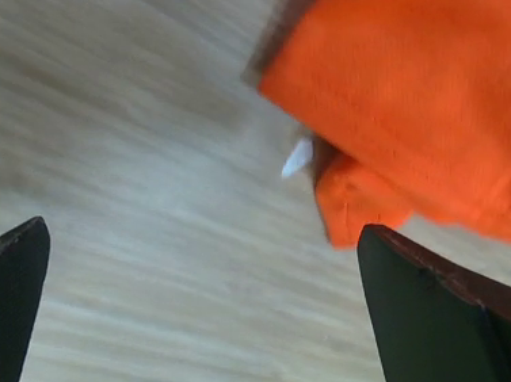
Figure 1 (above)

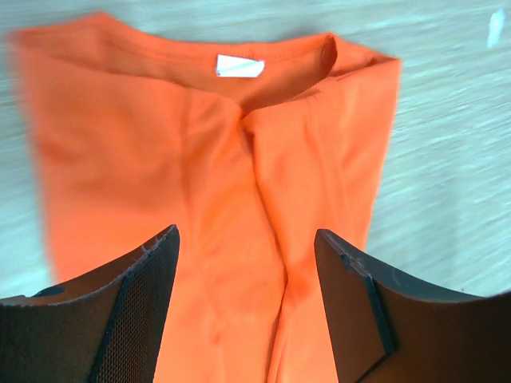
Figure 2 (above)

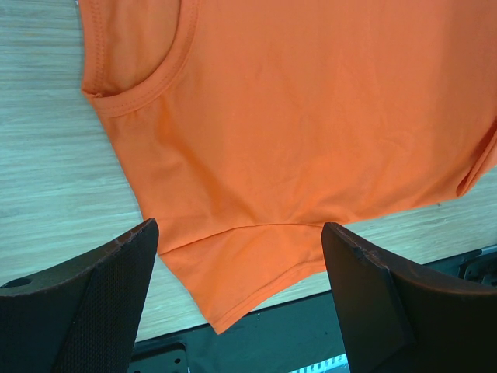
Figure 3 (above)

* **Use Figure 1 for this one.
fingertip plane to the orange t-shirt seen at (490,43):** 4.5cm
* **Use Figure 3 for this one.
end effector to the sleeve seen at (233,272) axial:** 5.3cm
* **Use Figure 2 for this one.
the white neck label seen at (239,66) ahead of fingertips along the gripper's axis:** 10.6cm
